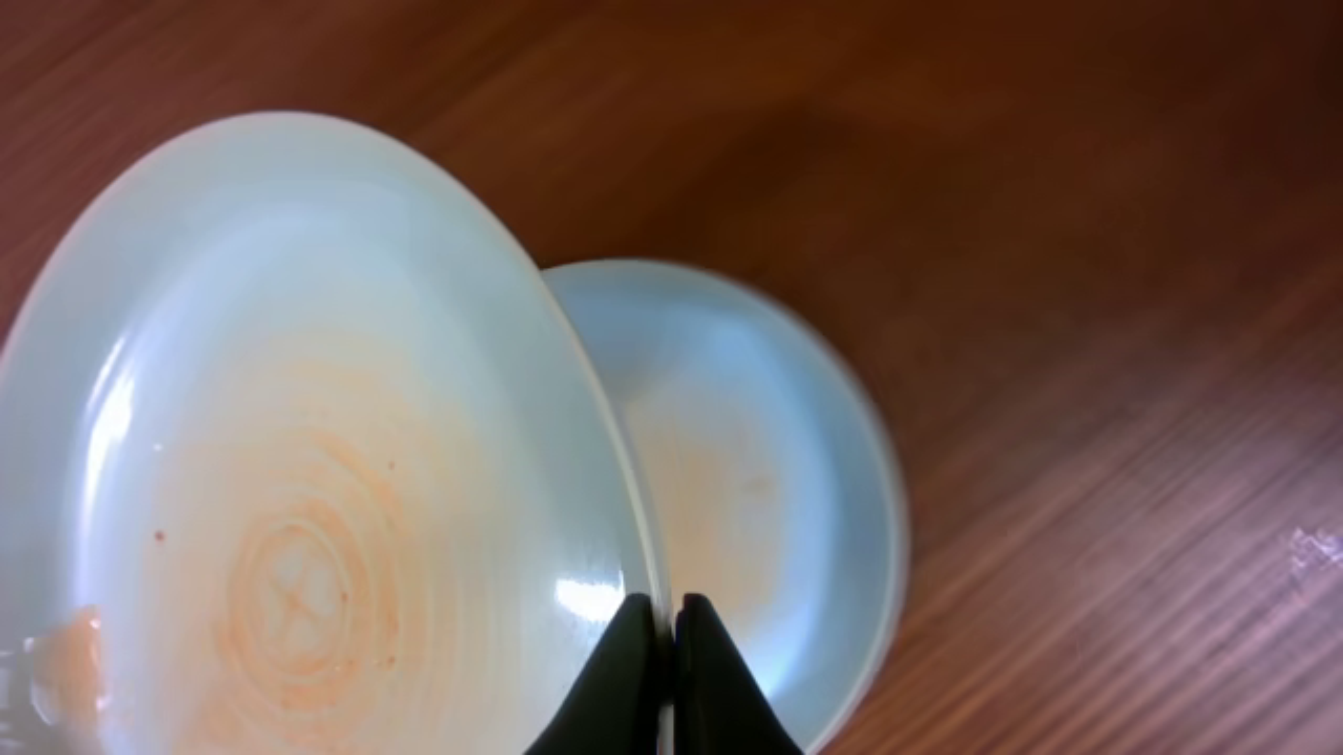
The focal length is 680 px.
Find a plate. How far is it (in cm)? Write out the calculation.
Pixel: (743, 407)
Edge pixels: (679, 267), (855, 705)
Span in the image = sqrt((855 - 679)^2 + (705 - 267)^2) = 472 px
Physical span: about 16.7 cm
Depth = focal length * physical span / span in the image = 680 * 16.7 / 472 = 24.1 cm
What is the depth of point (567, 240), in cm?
26.5
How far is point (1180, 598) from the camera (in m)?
0.232
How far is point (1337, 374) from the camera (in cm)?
23.6
